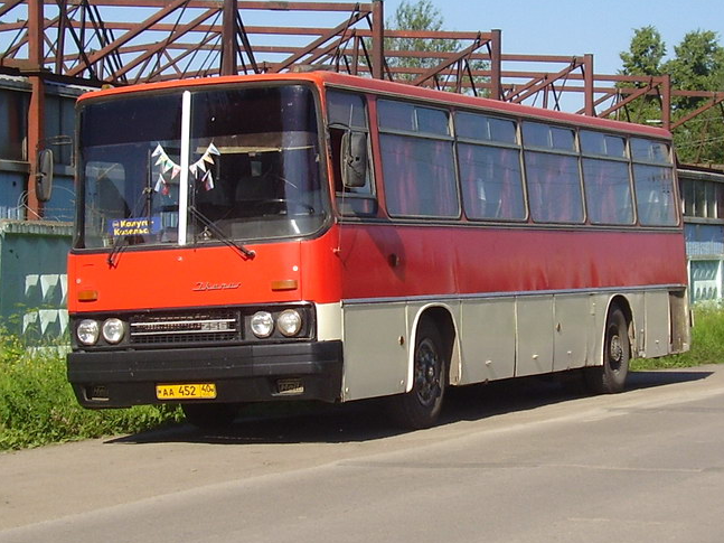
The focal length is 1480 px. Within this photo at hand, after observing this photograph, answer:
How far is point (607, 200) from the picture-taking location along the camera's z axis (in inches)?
763

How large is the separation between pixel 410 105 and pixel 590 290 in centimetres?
480

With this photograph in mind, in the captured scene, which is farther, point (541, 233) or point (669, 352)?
point (669, 352)

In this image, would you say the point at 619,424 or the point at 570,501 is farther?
the point at 619,424

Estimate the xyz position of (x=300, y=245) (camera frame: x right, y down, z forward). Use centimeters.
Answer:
(-52, -22, 1259)

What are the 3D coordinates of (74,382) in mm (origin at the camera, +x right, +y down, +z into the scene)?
(-2586, 996, 13317)

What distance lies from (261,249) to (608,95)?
4761 cm

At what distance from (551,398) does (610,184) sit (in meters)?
2.94

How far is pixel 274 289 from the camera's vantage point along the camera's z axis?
12620 millimetres

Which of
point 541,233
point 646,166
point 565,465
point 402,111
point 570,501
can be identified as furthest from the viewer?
point 646,166

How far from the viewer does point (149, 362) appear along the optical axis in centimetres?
1298

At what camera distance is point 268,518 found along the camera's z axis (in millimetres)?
9163

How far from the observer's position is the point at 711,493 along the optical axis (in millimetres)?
10039

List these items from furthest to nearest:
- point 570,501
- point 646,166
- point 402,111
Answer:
point 646,166, point 402,111, point 570,501

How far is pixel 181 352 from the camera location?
12.9 metres

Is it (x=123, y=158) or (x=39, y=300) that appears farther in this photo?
(x=39, y=300)

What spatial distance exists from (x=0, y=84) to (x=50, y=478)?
2342 centimetres

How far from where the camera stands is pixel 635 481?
1057cm

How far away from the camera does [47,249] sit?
1800 centimetres

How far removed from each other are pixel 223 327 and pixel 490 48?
111 ft

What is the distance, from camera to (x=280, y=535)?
8540 mm

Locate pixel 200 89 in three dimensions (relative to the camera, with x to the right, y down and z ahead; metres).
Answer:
(-1.42, -1.61, 13.07)

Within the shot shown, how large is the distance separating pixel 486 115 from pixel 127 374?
5513mm
